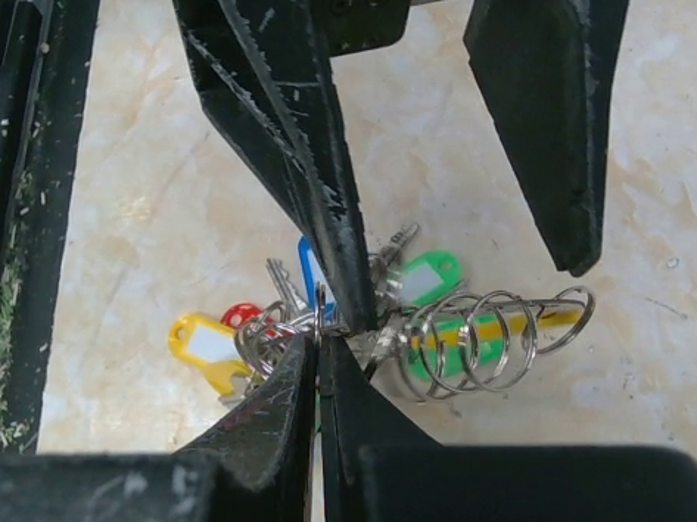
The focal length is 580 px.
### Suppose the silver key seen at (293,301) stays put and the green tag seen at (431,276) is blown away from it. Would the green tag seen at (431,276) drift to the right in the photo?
Yes

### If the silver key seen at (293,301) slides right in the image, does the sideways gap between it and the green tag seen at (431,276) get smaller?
Yes

